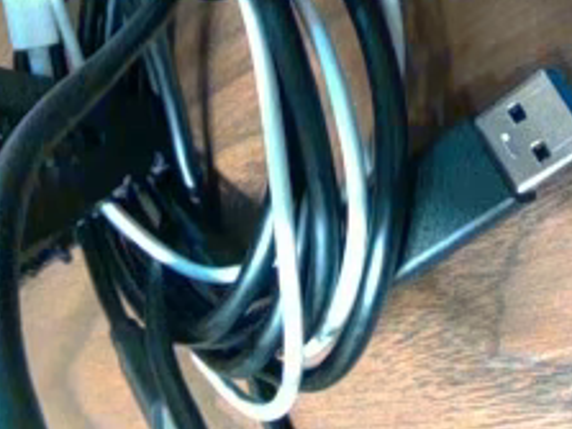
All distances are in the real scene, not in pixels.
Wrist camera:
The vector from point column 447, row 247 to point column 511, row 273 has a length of 0.4 in.
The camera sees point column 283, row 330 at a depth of 6.0 in.
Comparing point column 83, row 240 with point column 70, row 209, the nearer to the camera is point column 70, row 209.
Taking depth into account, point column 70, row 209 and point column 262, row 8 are 2.3 in apart.
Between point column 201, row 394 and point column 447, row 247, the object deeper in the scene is point column 201, row 394.
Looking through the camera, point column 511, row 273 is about 5.0 in away.
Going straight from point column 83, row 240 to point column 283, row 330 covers 2.5 in.
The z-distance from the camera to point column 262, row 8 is 5.2 in.
